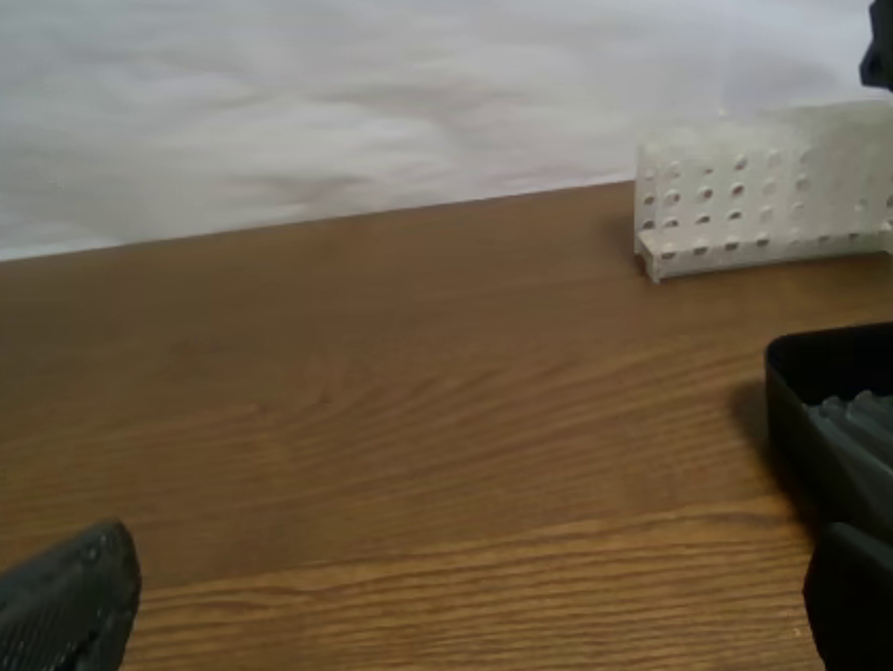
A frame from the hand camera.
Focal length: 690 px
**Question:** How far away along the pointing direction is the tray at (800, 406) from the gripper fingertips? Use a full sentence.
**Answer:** The along-axis distance from the fingertips to the tray at (800, 406) works out to 182 mm.

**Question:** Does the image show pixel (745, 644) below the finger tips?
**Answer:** Yes.

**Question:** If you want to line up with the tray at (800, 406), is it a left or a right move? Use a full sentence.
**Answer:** Compared with the jaws, the tray at (800, 406) is off to the right.

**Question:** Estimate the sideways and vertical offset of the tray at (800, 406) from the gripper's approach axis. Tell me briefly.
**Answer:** Move 140 mm right and 95 mm down.

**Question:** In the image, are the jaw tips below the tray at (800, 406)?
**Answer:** Yes.

